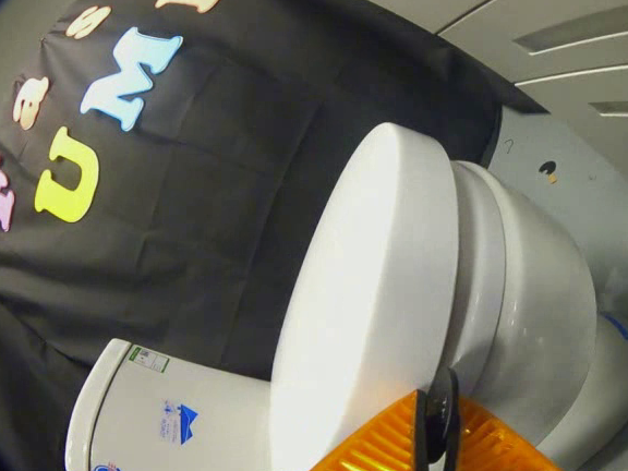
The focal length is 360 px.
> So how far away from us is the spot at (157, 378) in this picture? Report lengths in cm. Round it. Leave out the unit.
41
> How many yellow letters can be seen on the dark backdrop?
There is one yellow letter.
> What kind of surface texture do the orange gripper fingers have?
Ribbed, with raised ridges
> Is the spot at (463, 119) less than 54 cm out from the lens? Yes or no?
no
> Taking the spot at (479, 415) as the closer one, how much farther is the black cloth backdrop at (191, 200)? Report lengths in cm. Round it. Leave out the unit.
88
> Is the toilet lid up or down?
Down
